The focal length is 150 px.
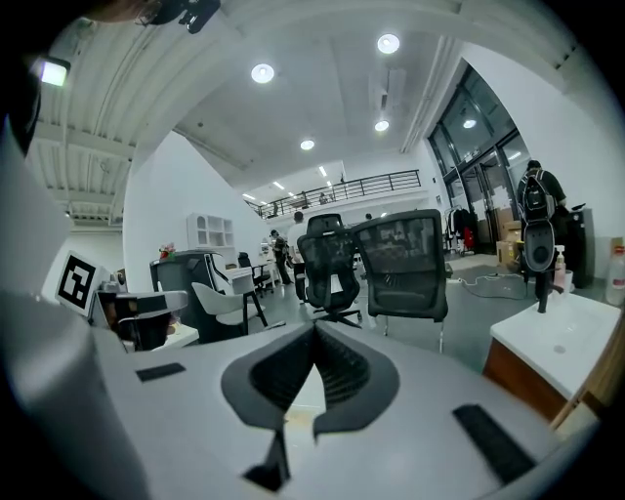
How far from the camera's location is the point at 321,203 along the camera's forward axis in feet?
21.91

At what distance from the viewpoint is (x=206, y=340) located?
109.3 centimetres

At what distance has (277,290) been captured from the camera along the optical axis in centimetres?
374.5

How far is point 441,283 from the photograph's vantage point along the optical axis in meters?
0.68

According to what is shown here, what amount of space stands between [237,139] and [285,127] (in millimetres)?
2070

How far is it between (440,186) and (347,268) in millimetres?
5811

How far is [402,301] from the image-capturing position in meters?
0.82

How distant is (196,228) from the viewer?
2.26m

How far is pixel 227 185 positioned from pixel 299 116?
3.83 metres

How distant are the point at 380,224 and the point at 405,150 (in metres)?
7.40

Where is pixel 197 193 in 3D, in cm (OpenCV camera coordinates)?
(-248.7, -122.1, 250.1)

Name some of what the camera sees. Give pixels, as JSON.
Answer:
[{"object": "pointed wedge", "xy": [315, 338]}]

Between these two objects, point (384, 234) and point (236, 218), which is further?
point (236, 218)

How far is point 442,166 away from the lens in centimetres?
395.1

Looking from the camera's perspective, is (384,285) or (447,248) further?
(447,248)

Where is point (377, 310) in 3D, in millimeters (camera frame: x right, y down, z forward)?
(401, 381, 888)

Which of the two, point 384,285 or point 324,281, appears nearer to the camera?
point 384,285

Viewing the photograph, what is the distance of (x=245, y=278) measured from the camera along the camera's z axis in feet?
9.88
